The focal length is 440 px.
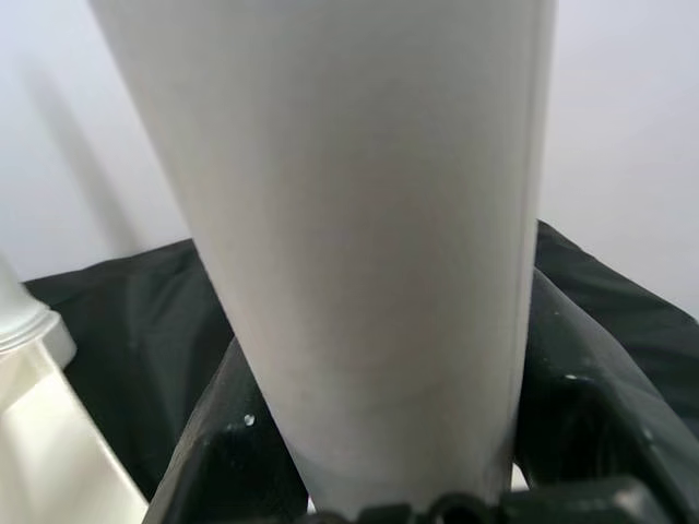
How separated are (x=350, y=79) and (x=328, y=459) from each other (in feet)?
0.16

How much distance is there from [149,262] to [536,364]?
501 mm

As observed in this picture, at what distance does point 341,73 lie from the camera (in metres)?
0.04

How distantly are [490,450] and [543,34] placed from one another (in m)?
0.05

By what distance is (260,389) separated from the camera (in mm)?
63

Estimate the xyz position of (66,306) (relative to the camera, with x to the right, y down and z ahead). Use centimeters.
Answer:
(-26.6, 4.5, 40.9)

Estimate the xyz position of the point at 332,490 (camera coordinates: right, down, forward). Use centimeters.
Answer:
(-0.3, 3.3, 6.3)

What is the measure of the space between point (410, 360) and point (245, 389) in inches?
0.95

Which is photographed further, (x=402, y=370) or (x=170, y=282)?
(x=170, y=282)

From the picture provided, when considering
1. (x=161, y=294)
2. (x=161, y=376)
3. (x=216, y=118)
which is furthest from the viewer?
(x=161, y=294)

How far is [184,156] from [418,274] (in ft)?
0.10

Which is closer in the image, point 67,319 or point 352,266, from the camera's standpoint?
point 352,266

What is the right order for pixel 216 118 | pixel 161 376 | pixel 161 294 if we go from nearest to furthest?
1. pixel 216 118
2. pixel 161 376
3. pixel 161 294

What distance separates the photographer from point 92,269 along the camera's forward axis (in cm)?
49.1

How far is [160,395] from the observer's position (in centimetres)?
29.3

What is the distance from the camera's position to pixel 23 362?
354mm

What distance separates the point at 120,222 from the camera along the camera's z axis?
0.50 meters

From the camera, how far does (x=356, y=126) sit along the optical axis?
0.150ft

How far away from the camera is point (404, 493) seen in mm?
61

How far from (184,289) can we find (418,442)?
41.5 cm

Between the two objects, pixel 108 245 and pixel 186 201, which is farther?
pixel 108 245

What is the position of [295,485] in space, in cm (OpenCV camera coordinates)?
(-0.8, 3.4, 6.5)

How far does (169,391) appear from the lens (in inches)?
11.70
